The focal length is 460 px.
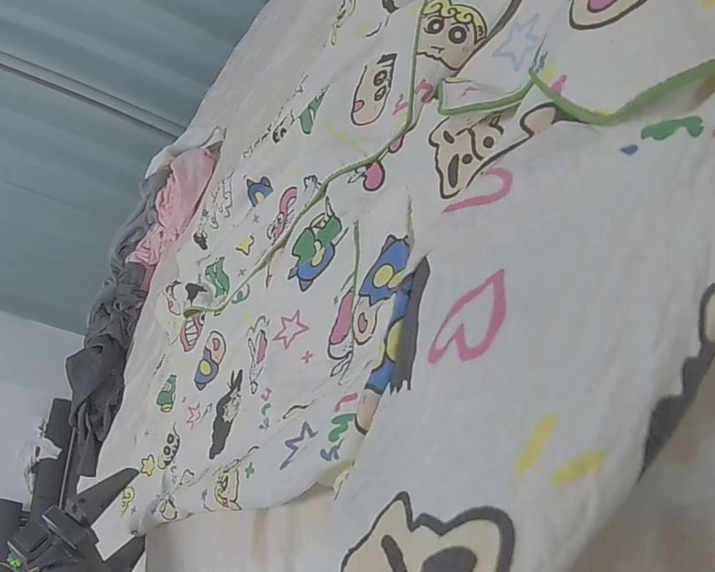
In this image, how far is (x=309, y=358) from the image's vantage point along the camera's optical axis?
23.5 cm

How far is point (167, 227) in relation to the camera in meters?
0.799

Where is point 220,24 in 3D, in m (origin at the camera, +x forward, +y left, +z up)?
(1.509, 0.452, 0.901)

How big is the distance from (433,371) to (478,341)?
0.038 ft

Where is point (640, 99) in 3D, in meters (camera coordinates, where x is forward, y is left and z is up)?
(0.102, -0.067, 0.048)

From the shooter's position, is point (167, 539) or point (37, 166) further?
point (37, 166)

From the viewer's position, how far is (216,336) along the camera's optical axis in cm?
38.2

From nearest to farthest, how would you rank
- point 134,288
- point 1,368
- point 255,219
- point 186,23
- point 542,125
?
point 542,125 < point 255,219 < point 134,288 < point 186,23 < point 1,368

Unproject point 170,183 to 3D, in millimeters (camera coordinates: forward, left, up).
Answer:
(768, 311, 181)

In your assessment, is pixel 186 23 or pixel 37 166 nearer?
pixel 186 23

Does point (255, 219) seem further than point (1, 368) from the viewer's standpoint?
No

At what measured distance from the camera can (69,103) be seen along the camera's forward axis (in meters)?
1.620

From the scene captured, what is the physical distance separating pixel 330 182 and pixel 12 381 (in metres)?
2.825

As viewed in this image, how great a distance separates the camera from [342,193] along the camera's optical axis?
10.11 inches

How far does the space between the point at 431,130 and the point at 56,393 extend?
113.63 inches

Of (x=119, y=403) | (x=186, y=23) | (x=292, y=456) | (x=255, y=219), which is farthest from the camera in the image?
(x=186, y=23)

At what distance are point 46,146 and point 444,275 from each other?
7.080 feet

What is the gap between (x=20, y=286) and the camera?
2.268 m

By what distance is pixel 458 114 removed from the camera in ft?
0.659

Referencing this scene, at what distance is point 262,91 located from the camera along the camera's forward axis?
0.665m

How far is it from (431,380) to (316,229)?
18.9cm

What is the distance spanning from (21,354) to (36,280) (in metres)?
0.475

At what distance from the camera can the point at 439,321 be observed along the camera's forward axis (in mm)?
100
